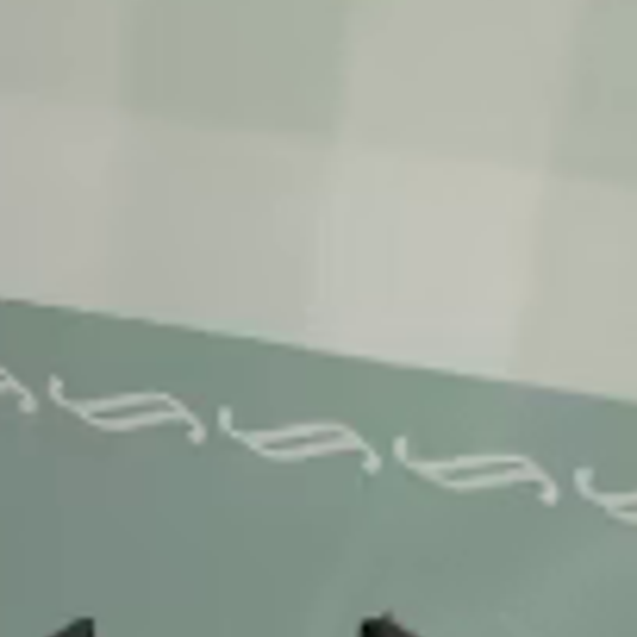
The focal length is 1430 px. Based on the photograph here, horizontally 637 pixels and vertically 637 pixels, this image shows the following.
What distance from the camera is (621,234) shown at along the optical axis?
0.926ft

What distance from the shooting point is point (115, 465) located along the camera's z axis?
306 mm

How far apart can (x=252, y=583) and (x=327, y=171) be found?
93mm

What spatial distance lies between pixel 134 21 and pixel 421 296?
0.08m

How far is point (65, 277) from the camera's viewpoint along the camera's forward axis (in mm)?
293

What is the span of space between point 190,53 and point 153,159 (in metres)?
0.02

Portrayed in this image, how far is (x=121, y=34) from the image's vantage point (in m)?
0.28

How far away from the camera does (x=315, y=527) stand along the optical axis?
30.7 centimetres

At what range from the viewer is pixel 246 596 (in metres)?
0.31

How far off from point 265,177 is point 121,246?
0.03 metres

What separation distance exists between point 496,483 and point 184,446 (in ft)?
0.22

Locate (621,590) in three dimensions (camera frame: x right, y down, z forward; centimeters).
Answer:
(6.4, 5.8, 30.6)

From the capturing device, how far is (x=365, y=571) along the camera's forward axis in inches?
12.18

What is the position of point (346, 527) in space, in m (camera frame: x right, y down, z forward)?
(0.006, 0.045, 0.307)

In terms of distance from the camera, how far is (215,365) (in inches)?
11.69

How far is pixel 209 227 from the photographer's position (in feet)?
0.94

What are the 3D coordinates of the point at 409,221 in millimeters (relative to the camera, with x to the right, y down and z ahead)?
(18, -19, 284)

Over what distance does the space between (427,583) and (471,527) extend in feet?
0.05
